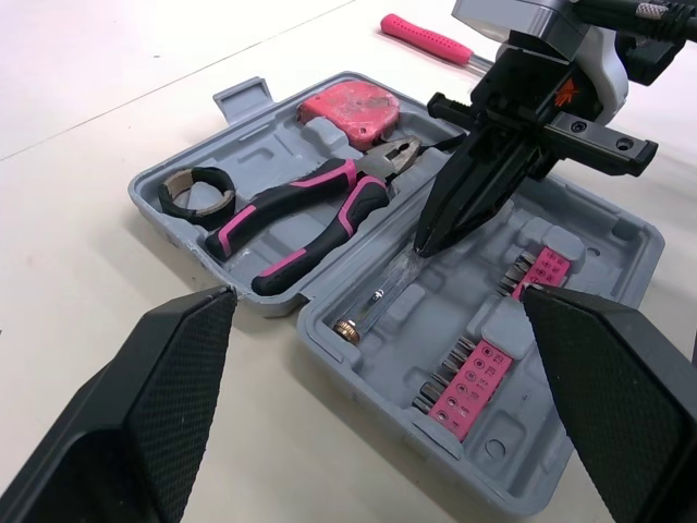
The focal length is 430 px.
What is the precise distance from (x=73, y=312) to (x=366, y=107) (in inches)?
8.43

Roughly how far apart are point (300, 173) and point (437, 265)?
0.324 feet

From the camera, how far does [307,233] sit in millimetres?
235

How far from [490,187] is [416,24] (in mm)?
318

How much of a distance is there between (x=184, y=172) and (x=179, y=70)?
0.153m

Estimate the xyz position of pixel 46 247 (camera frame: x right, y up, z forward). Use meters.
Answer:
(-0.159, 0.006, 0.227)

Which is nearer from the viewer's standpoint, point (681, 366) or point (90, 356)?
point (681, 366)

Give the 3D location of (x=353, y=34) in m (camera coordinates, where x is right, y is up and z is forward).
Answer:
(0.006, 0.218, 0.416)

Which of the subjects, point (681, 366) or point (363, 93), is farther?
point (363, 93)

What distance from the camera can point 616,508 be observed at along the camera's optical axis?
0.224 feet

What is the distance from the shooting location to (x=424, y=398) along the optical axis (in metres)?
0.176

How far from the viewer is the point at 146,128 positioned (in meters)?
0.298

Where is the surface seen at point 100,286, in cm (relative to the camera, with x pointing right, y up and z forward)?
(-12.3, -1.3, 21.4)

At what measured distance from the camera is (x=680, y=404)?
5.7 cm

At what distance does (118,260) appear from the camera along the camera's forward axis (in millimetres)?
224

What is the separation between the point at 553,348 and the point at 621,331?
0.021 m

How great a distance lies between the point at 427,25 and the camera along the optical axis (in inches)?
17.27

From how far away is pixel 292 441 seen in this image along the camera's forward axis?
0.173 m

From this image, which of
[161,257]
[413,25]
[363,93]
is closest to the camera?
[161,257]

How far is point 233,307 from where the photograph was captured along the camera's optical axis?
9.9cm

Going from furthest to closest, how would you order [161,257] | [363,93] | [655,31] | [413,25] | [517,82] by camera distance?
1. [413,25]
2. [363,93]
3. [161,257]
4. [517,82]
5. [655,31]

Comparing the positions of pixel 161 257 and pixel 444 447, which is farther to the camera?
pixel 161 257

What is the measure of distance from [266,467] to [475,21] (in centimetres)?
18.7
